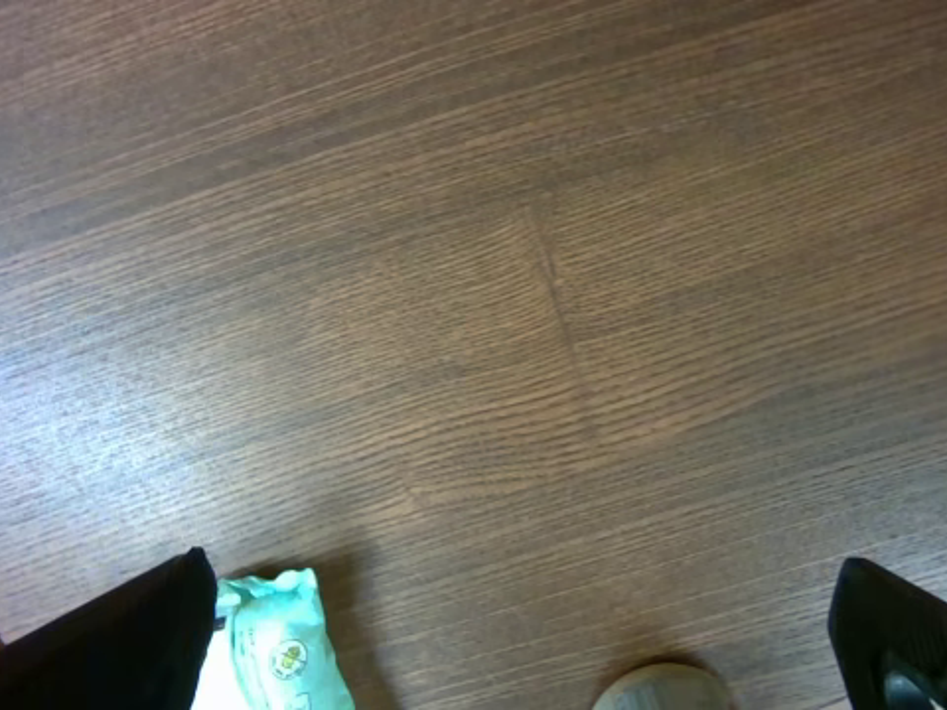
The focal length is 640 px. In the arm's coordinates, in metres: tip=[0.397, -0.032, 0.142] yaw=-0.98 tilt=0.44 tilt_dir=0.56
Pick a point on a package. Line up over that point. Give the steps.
Package: at (267, 671)
Going straight down, the gripper lands at: (518, 450)
Gap right in the picture ~ -0.084 m
Gap up in the picture ~ -0.071 m
Picture right, in the arm's axes = (cos(yaw), sin(yaw)) = (cos(-0.98), sin(-0.98)) = (0.557, -0.830)
Picture up, in the arm's axes = (-sin(yaw), cos(yaw)) = (0.830, 0.557)
Move = gap right * picture right + gap up * picture up = -0.084 * (0.557, -0.830) + (-0.071) * (0.830, 0.557) = (-0.106, 0.030) m
Goal = tip + move = (0.397, -0.032) + (-0.106, 0.030) = (0.291, -0.002) m
Length of the move = sqrt((-0.106)**2 + 0.030**2) = 0.110 m
Lined up before moving (within 0.02 m)? 0.110 >= 0.02, so no
